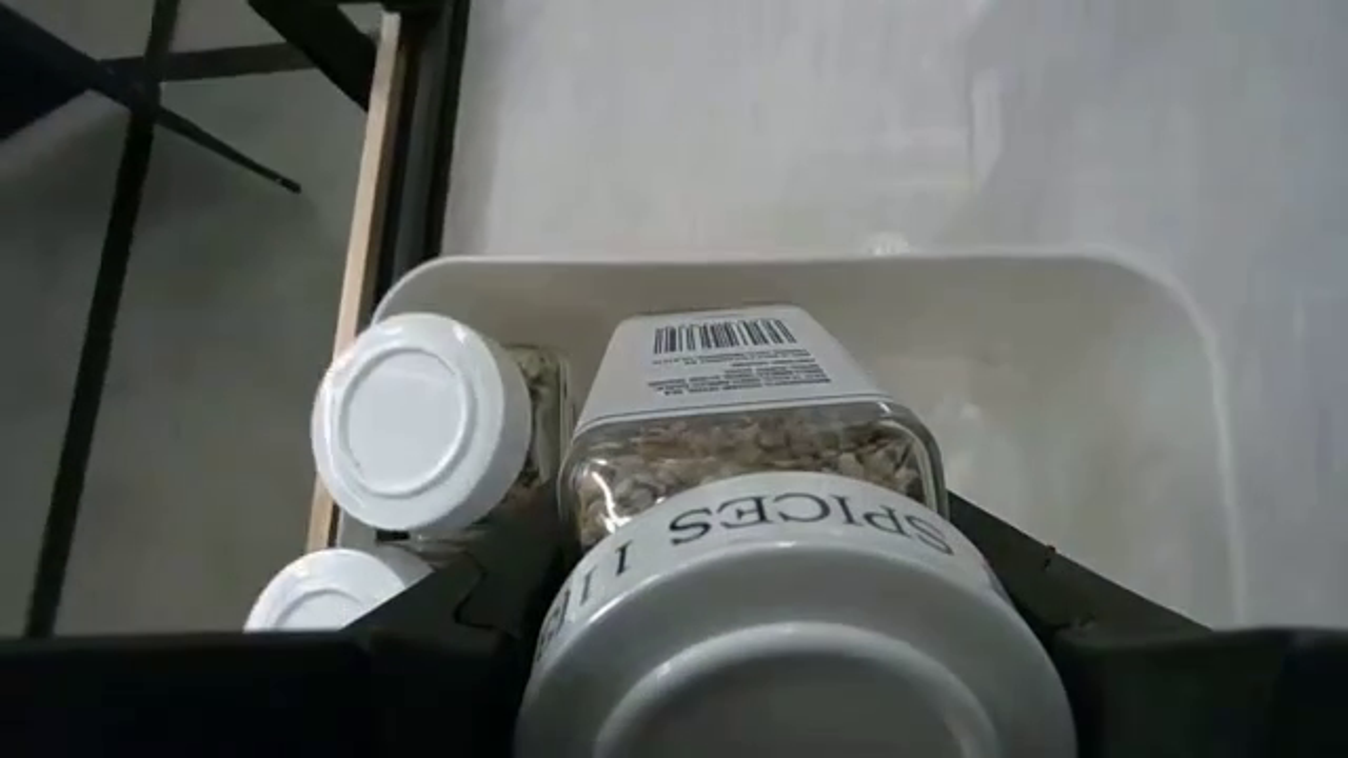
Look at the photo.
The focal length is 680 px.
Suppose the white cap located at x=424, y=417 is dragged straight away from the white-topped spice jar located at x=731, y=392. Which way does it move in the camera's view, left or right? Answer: left
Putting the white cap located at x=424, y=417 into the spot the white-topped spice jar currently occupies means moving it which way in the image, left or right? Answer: right
